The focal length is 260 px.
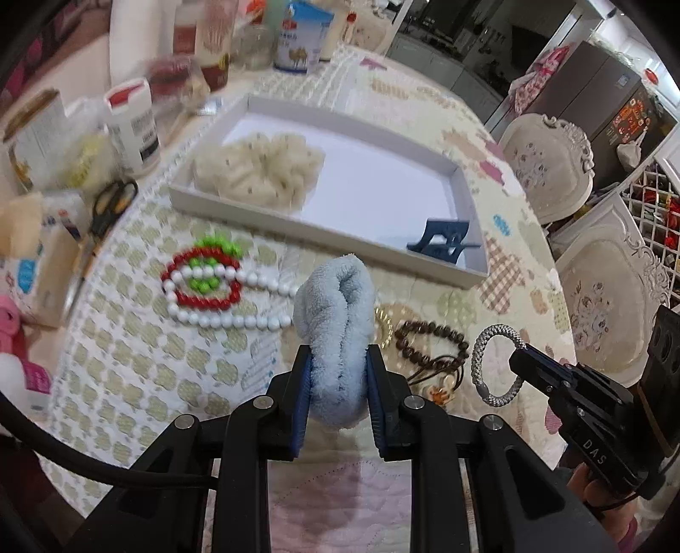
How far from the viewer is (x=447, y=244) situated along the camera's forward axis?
24.0cm

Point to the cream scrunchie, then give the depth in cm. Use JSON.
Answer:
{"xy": [259, 170], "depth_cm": 22.4}

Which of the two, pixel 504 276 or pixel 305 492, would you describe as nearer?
pixel 305 492

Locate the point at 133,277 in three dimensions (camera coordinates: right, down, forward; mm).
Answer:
(-178, -7, 173)

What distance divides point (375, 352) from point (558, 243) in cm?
186.7

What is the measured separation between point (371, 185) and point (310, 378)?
10.20 inches

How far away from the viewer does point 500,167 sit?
1.617 ft

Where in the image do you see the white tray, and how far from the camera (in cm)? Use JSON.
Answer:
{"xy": [323, 236], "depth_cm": 22.5}

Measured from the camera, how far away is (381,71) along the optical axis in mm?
567

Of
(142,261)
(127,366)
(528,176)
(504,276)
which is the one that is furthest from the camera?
(528,176)

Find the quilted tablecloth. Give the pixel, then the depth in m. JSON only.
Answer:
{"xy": [127, 361], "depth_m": 0.148}

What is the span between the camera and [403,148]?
1.121 ft

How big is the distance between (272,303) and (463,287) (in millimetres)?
208

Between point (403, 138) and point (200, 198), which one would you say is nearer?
point (200, 198)

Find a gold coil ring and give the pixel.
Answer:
[384,323]

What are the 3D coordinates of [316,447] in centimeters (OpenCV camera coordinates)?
(-1.8, 12.1, 16.9)

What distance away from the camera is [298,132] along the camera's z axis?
0.309 metres

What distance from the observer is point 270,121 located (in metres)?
0.307

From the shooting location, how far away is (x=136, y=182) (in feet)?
0.692

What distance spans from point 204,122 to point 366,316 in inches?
14.09

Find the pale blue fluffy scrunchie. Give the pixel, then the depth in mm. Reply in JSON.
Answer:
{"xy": [335, 332], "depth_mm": 108}

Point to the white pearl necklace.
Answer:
[238,319]

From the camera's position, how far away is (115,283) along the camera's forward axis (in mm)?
165
